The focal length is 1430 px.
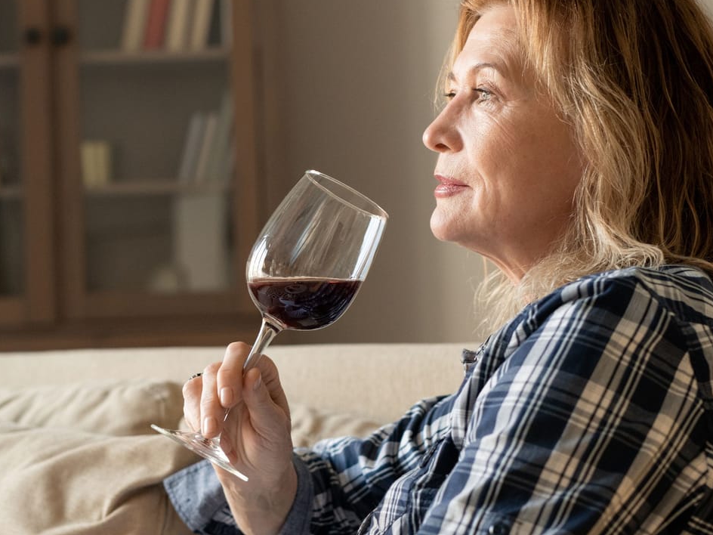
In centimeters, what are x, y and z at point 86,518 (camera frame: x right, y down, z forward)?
(-26, 25, 138)

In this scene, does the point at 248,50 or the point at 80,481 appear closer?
the point at 80,481

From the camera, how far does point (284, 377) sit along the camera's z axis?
1.70 m

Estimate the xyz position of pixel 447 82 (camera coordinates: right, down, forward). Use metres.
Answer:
(0.08, -0.17, 1.36)

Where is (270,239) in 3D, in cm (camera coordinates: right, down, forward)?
(-7, -2, 114)

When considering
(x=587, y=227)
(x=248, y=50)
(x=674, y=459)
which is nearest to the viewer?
(x=674, y=459)

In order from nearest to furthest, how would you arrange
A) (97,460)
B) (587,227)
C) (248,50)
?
(587,227) → (97,460) → (248,50)

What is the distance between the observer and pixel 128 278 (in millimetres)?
3193

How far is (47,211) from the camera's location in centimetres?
316

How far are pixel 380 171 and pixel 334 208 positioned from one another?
7.94 ft

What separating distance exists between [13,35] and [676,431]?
2.51 meters

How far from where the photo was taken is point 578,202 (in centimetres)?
122

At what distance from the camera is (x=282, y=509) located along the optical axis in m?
1.31

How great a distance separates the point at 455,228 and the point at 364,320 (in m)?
2.34

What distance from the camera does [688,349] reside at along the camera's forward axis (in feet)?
3.24

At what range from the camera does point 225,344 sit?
3.13 meters

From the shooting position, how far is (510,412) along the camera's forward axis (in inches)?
37.9

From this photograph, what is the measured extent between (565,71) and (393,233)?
7.67ft

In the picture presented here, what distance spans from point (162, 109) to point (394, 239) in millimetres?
678

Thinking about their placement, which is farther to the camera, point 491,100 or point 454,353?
point 454,353

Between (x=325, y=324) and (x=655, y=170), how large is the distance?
30cm

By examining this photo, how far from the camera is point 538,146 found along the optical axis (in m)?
1.22

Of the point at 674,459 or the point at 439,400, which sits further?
the point at 439,400
